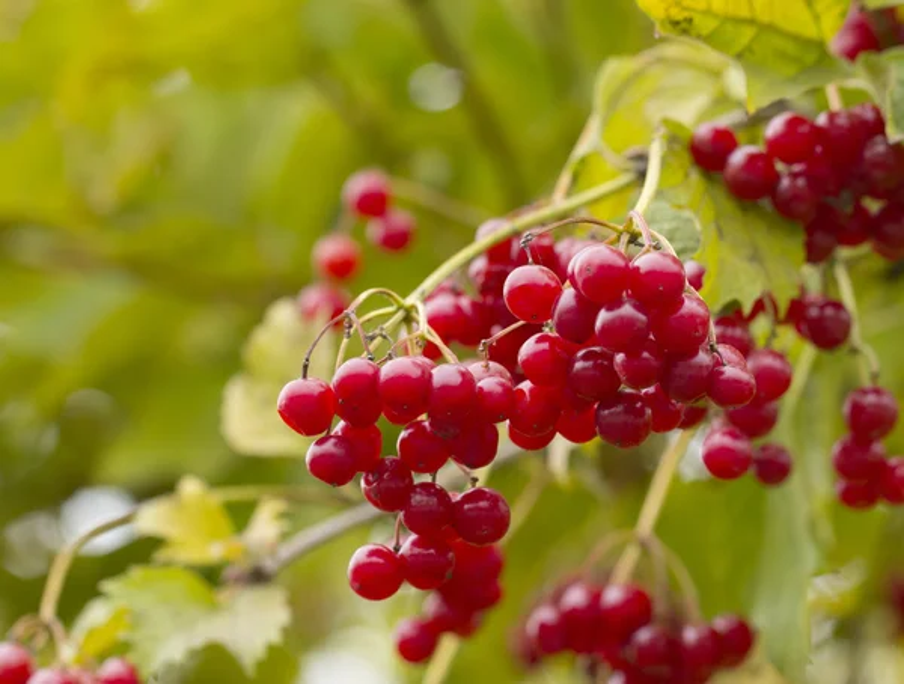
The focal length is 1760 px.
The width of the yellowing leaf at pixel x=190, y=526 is 22 mm.
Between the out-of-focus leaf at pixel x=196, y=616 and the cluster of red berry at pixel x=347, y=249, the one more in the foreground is the out-of-focus leaf.
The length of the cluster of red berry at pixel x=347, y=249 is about 38 mm.
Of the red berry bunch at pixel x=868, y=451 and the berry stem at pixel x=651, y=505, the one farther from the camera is the berry stem.
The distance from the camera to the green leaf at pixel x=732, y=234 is 287 mm.
